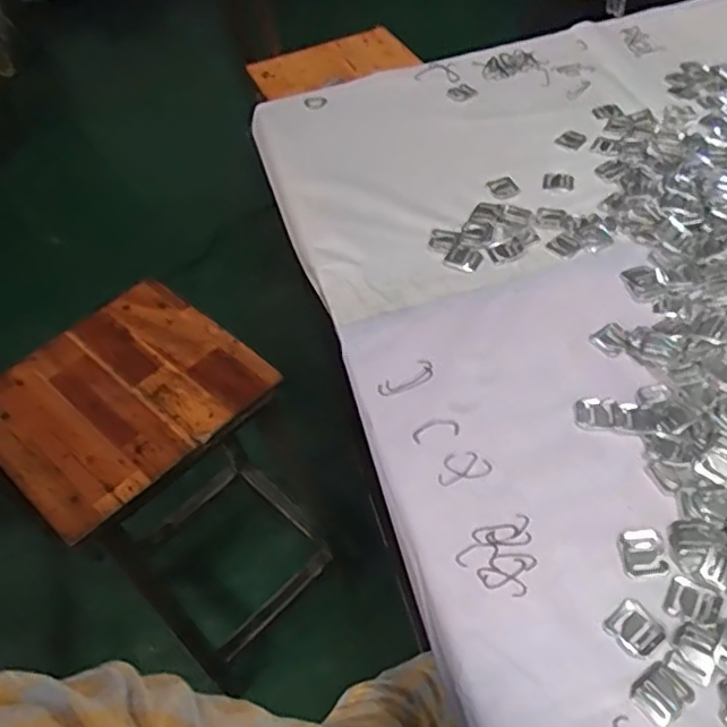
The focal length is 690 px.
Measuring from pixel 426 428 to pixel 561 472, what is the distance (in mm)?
117

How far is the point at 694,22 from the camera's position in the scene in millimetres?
963

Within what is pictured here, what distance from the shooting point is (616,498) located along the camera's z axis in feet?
1.71

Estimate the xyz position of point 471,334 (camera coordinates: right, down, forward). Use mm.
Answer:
(103, -27, 653)

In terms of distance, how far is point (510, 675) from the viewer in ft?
1.50

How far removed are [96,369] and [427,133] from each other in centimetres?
51.4

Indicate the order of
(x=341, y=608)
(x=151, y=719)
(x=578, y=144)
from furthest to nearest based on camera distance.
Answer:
(x=341, y=608) > (x=578, y=144) > (x=151, y=719)

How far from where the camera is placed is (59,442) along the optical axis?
0.83 m

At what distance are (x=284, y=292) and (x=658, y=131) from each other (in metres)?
1.44

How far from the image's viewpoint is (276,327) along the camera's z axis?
2.17 m

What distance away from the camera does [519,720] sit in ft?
1.44

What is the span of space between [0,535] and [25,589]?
0.411 feet

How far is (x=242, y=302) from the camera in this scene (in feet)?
6.89

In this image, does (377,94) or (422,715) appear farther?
(377,94)

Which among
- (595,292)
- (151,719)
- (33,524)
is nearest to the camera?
(151,719)

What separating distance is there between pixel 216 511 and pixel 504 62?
38.45 inches

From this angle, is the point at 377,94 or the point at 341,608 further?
the point at 341,608

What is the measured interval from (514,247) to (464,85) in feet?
1.11

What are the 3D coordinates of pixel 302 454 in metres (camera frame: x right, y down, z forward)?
(-0.123, 0.187, 1.422)

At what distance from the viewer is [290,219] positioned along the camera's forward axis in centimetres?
79.4

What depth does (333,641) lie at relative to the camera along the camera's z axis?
1231 mm

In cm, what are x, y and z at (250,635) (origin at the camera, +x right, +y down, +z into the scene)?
(-18.9, 45.9, 116.7)

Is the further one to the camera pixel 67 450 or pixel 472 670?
pixel 67 450
